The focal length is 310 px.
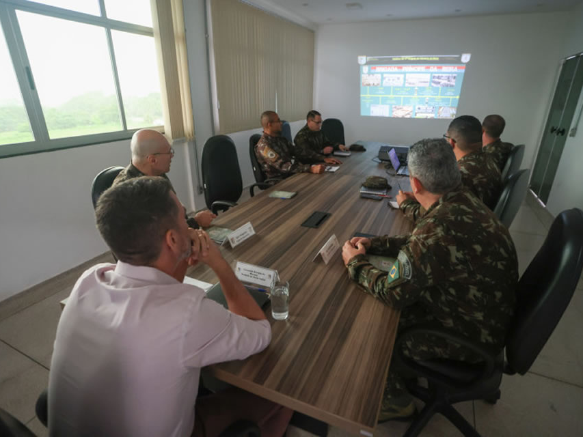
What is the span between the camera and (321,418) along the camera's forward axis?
0.80 metres

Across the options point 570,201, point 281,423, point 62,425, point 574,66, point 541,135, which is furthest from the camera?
point 541,135

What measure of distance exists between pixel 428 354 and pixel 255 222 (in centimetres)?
115

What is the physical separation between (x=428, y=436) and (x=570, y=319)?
5.32ft

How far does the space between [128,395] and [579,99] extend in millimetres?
5198

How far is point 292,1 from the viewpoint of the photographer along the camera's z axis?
467cm

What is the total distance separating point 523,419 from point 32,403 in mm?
2545

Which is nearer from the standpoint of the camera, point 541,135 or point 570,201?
point 570,201

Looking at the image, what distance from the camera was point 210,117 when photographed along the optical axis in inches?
168

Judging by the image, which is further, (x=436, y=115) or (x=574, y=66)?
(x=436, y=115)

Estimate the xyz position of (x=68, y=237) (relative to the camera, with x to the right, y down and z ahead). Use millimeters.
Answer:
(-1974, 167, 2803)

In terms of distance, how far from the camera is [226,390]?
3.61 ft

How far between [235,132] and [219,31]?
1309 mm

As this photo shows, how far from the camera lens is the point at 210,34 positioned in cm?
394

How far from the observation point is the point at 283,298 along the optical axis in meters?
1.09

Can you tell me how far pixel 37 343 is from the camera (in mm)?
2054

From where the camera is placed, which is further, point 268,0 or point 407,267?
point 268,0

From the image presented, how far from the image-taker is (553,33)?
5.04 metres

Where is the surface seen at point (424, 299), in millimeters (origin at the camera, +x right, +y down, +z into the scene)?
(526, 319, 1192)

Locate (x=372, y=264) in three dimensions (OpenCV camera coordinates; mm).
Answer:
(371, 209, 1381)

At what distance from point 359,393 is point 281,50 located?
5832mm

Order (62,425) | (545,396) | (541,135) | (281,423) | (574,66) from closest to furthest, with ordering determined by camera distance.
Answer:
1. (62,425)
2. (281,423)
3. (545,396)
4. (574,66)
5. (541,135)

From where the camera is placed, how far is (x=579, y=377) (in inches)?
68.9
